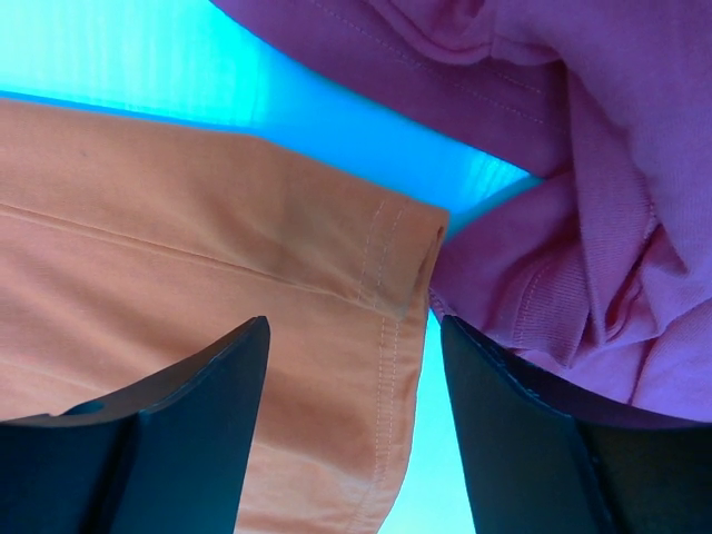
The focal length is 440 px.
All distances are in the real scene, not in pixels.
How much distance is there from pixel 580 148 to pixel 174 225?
5.11 inches

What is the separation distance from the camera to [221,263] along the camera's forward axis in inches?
6.36

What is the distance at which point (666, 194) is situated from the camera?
3.94 inches

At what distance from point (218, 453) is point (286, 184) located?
0.08 m

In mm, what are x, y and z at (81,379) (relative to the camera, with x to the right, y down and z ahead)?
(-126, 49, 196)

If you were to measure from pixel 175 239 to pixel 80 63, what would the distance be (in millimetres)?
60

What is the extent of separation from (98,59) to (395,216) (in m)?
0.10

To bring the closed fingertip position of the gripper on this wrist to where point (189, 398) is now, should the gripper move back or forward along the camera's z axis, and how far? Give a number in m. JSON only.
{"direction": "back", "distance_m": 0.068}

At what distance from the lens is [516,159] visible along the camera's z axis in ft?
0.44

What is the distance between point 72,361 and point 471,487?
0.17 m

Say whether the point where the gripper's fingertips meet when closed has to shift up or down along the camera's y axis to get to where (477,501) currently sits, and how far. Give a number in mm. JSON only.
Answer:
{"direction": "down", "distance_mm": 39}

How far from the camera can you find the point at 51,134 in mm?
137

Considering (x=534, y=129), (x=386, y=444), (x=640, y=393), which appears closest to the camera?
(x=534, y=129)

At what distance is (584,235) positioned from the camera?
12.4 cm

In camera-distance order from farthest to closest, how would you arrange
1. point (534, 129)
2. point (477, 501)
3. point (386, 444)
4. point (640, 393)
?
point (386, 444), point (640, 393), point (534, 129), point (477, 501)

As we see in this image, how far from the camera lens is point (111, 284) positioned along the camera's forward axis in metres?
0.17

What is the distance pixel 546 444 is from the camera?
0.220ft

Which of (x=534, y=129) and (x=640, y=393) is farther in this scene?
(x=640, y=393)

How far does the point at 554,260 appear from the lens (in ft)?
0.46

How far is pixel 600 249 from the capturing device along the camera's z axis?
0.409ft

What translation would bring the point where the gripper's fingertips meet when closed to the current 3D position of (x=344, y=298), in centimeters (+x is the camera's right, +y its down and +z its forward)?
(-0.3, -0.8, 0.9)

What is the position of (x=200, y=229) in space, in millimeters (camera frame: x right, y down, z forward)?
(-55, -15, 152)

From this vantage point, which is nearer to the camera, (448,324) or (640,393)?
(448,324)

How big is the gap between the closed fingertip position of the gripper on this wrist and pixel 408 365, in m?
0.05

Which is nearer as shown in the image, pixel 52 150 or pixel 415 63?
pixel 415 63

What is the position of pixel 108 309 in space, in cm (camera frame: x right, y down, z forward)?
(-10.0, 1.5, 17.3)
